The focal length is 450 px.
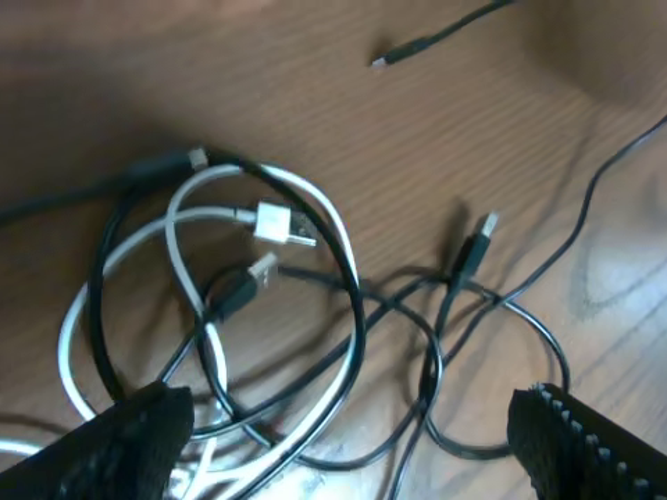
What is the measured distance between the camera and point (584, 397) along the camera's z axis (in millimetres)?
247

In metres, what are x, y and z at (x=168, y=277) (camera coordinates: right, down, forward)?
(-0.062, 0.010, 0.172)

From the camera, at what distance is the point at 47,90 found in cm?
16.4

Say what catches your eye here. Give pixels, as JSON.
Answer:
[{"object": "white cable", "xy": [274, 224]}, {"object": "cables", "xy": [360, 313]}]

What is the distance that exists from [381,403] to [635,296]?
0.190 meters

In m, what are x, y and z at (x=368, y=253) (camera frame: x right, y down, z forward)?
(0.016, 0.002, 0.206)

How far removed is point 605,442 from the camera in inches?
2.65

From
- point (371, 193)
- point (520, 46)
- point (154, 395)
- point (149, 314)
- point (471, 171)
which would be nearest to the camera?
point (154, 395)

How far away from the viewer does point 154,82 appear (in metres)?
0.179

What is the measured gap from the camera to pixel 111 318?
163mm

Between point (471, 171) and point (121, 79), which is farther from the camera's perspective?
point (471, 171)

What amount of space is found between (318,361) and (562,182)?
18.1 centimetres

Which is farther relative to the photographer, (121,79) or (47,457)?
(121,79)

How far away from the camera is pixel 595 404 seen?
25.0 centimetres

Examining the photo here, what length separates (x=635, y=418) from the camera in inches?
10.28

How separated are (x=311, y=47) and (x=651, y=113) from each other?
0.253 m

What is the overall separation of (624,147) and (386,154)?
0.602 feet

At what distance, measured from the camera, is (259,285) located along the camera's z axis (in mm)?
182
